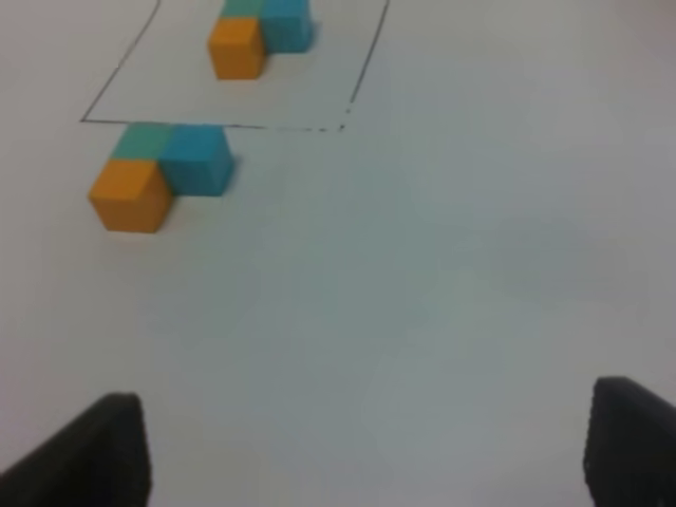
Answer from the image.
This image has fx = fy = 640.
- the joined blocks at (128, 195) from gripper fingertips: 38 cm
